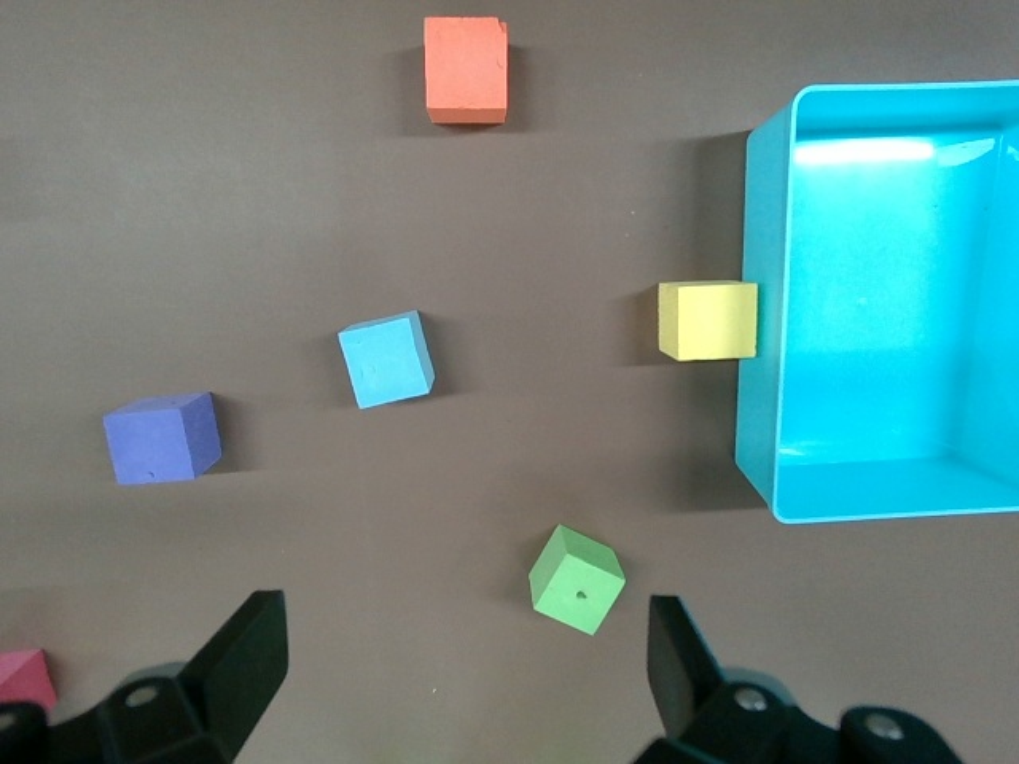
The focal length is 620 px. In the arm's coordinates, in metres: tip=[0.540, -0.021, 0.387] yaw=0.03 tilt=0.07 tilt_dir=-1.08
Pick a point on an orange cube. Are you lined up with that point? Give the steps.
Orange cube: at (465, 48)
Spot straight below the gripper: (482, 373)
Error right in the picture: about -0.006 m
Error up in the picture: about 0.246 m
Picture right, in the arm's axes = (cos(yaw), sin(yaw)) = (cos(0.03), sin(0.03)) = (1.000, 0.030)
Picture up, in the arm's axes = (-sin(yaw), cos(yaw)) = (-0.030, 1.000)
Move = error right * picture right + error up * picture up = -0.006 * (1.000, 0.030) + 0.246 * (-0.030, 1.000) = (-0.013, 0.246) m
New position = tip + move = (0.540, -0.021) + (-0.013, 0.246) = (0.527, 0.225) m
Distance to move = sqrt((-0.013)^2 + 0.246^2) = 0.246 m
Lined up (within 0.02 m)? 0.246 >= 0.02, so no
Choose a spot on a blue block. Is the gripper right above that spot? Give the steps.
Blue block: at (390, 370)
Spot straight below the gripper: (482, 373)
Error right in the picture: about -0.071 m
Error up in the picture: about 0.013 m
Picture right, in the arm's axes = (cos(yaw), sin(yaw)) = (cos(0.03), sin(0.03)) = (1.000, 0.030)
Picture up, in the arm's axes = (-sin(yaw), cos(yaw)) = (-0.030, 1.000)
Move = error right * picture right + error up * picture up = -0.071 * (1.000, 0.030) + 0.013 * (-0.030, 1.000) = (-0.071, 0.011) m
New position = tip + move = (0.540, -0.021) + (-0.071, 0.011) = (0.469, -0.010) m
Distance to move = sqrt((-0.071)^2 + 0.011^2) = 0.072 m
Lined up (within 0.02 m)? 0.072 >= 0.02, so no
